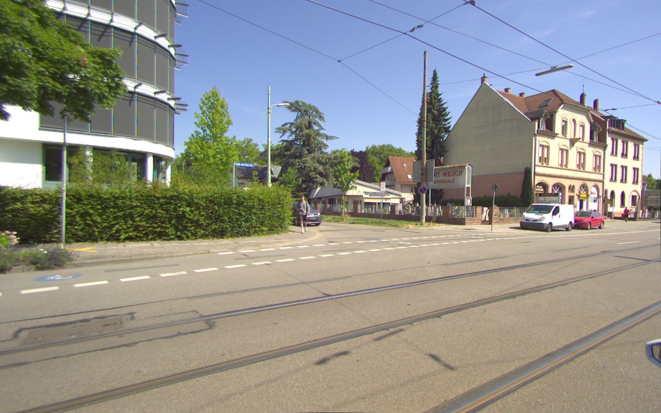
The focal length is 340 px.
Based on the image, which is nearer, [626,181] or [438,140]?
[438,140]

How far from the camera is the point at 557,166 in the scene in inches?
1544

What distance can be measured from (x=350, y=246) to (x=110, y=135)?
14.8 metres

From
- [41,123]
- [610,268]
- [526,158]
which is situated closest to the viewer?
[610,268]

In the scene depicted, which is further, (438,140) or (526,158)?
(438,140)

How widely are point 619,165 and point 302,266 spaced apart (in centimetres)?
5748

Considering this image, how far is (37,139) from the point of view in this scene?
55.4ft

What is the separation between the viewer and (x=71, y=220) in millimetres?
10716

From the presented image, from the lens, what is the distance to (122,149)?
18953mm

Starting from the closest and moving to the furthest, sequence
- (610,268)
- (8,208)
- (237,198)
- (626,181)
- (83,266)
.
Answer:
1. (83,266)
2. (610,268)
3. (8,208)
4. (237,198)
5. (626,181)

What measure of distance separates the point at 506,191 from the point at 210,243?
119ft

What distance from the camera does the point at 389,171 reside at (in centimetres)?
7458

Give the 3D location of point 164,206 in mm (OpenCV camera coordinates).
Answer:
(-6014, -87, 12065)

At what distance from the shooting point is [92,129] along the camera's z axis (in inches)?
689

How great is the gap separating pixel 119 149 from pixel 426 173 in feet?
63.1

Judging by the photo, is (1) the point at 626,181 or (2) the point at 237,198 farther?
(1) the point at 626,181

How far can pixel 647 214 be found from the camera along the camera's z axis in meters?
45.2

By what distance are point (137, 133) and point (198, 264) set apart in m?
14.6

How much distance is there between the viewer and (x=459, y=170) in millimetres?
27229

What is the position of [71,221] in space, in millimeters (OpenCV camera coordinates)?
(-8275, 386, 10716)

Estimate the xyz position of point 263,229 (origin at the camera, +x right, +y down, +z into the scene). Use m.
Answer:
(-3.07, 0.85, 14.89)

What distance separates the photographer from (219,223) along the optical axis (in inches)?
520

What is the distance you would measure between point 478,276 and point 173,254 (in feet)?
25.5
